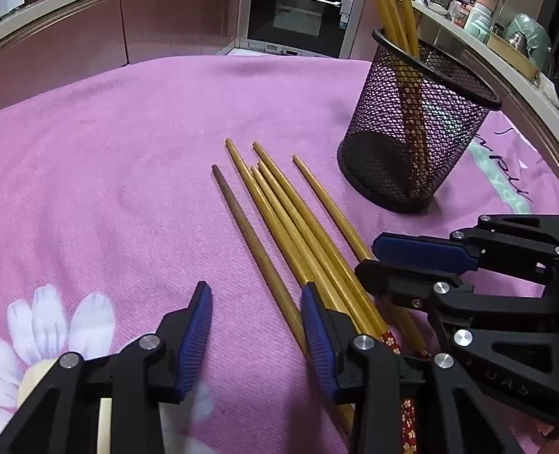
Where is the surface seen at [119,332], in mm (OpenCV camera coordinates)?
(-68, 46, 98)

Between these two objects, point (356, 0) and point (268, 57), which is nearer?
point (268, 57)

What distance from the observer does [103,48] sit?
2.052 feet

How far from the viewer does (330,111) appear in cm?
21.8

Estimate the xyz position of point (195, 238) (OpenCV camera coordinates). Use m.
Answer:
(-0.041, 0.006, 0.132)

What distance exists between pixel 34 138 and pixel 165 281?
0.589ft

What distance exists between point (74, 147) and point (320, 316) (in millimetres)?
190

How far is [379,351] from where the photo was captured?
2.86 inches

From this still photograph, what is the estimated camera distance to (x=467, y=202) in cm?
18.9

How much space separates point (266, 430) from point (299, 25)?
7.574 ft

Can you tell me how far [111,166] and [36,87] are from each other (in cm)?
67.5

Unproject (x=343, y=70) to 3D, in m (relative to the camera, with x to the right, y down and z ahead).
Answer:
(0.075, -0.173, 0.268)

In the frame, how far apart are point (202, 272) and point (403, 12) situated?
186mm

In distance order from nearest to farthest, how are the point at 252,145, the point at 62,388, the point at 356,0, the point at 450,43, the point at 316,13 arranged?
the point at 62,388, the point at 252,145, the point at 450,43, the point at 356,0, the point at 316,13

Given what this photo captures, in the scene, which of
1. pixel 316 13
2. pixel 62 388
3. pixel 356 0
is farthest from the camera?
pixel 316 13

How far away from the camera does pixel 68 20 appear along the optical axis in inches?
16.50

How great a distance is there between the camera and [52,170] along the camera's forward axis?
0.448 ft

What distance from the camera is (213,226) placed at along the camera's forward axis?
13.8 centimetres

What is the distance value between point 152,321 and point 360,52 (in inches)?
88.65

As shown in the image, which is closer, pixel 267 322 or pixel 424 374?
pixel 424 374

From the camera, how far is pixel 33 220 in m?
0.115

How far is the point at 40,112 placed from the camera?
16.6cm

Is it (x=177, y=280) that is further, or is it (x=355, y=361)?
(x=177, y=280)
